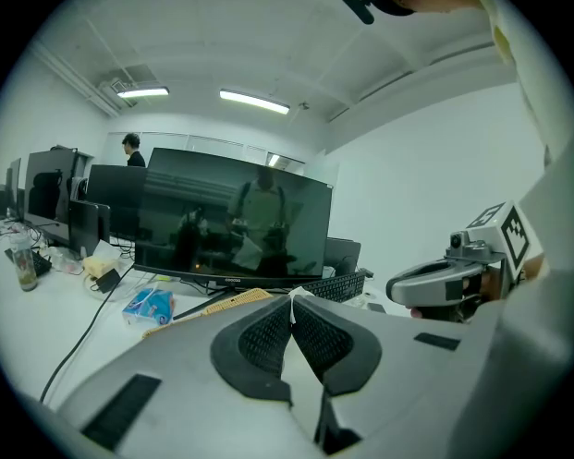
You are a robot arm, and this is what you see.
Please report the distance between the lens and the spot at (222, 168).
Answer:
1.2 feet
Which is at less depth: the spot at (379, 240) or the monitor near (234, 223)? It may not be in the frame, in which case answer 'can't see it'.
Answer:
The monitor near (234, 223)
How far back from the lens is the spot at (263, 111)?
Answer:
8.0 feet
